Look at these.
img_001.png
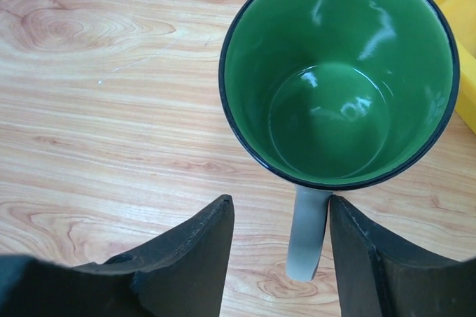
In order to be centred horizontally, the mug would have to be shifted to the left.
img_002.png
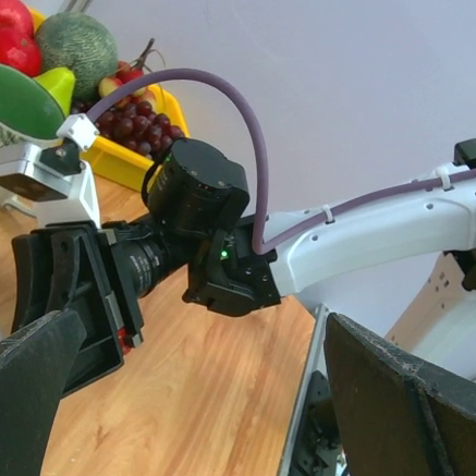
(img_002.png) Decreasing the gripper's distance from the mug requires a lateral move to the left.
